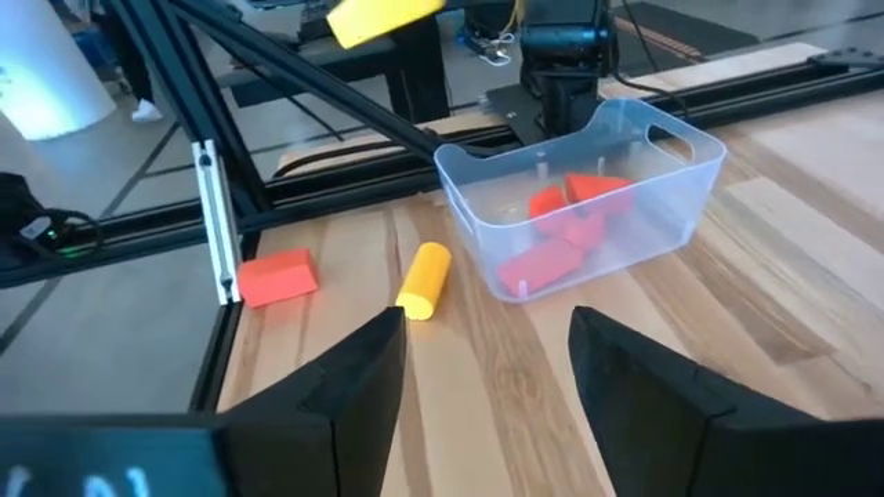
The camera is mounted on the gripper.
From the lens, the yellow cylinder near <423, 276> is about 35 cm away.
The lateral offset of the yellow cylinder near <423, 276> from the gripper fingertips is 3 cm to the left.
